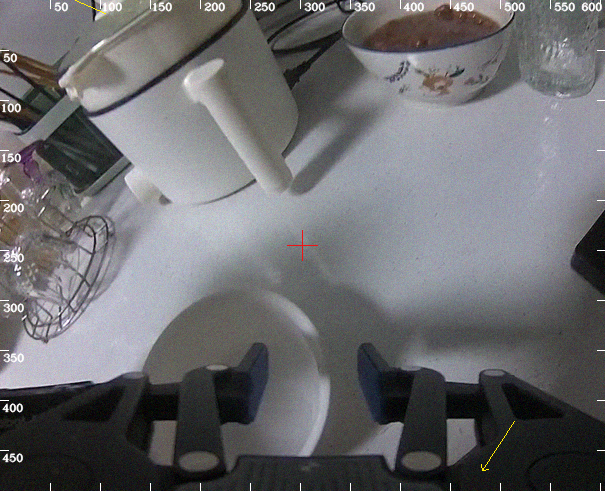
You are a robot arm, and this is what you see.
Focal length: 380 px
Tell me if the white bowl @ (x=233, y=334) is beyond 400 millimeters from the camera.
No.

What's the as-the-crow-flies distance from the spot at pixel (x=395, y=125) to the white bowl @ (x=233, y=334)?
222 millimeters.

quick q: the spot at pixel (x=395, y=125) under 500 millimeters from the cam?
Yes.

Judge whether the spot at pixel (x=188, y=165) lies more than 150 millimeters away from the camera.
Yes.

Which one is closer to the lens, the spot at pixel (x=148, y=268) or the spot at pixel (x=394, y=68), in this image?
The spot at pixel (x=394, y=68).

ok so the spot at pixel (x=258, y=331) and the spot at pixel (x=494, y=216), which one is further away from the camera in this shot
The spot at pixel (x=494, y=216).

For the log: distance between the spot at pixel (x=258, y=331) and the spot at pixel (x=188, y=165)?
176 millimeters.

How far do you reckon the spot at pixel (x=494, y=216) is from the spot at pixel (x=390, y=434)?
149 millimeters.

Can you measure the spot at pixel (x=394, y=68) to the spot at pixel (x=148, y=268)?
270 millimeters.

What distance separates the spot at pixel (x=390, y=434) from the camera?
176 millimeters.

